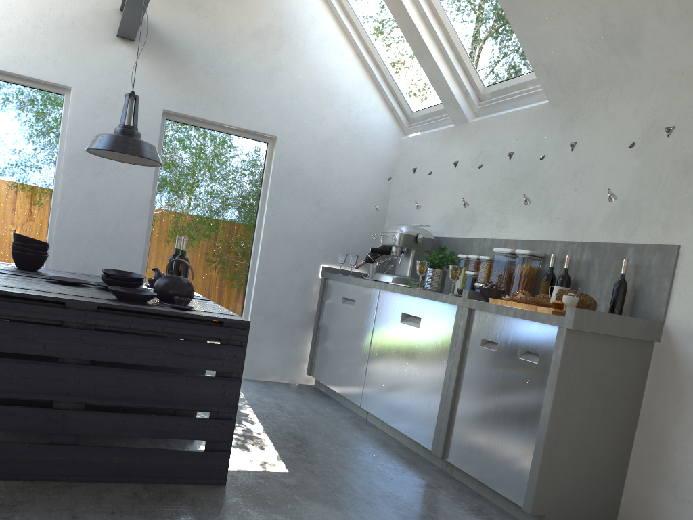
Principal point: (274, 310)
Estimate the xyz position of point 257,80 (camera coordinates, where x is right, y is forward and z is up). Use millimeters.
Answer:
(-112, 4939, 1921)

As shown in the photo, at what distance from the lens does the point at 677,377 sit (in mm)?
2797

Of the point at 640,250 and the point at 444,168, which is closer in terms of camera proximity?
the point at 640,250

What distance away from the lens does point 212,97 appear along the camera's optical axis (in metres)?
4.84

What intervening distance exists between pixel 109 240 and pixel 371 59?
276 cm

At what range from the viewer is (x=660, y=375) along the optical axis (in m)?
2.87

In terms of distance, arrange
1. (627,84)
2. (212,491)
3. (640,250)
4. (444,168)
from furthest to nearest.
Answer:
1. (444,168)
2. (627,84)
3. (640,250)
4. (212,491)

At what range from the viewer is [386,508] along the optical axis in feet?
9.35

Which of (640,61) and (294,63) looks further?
(294,63)

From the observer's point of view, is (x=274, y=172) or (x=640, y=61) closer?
(x=640, y=61)

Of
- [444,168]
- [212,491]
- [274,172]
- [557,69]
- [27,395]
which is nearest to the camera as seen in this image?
[27,395]

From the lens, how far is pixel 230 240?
202 inches

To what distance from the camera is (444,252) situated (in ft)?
14.5

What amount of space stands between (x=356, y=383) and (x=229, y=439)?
197 cm

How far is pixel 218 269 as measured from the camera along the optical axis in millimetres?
5127

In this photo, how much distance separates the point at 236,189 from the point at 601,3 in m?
2.91

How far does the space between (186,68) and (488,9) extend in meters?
2.28

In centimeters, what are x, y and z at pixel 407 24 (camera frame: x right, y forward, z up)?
(100, 431, 208)

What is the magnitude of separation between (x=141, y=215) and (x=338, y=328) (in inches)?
73.0

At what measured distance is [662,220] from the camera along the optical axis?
295cm

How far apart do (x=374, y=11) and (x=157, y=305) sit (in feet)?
11.3

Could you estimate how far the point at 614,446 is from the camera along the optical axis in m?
2.92

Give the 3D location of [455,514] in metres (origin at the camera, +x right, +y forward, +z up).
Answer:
(0.88, 2.91, -1.01)
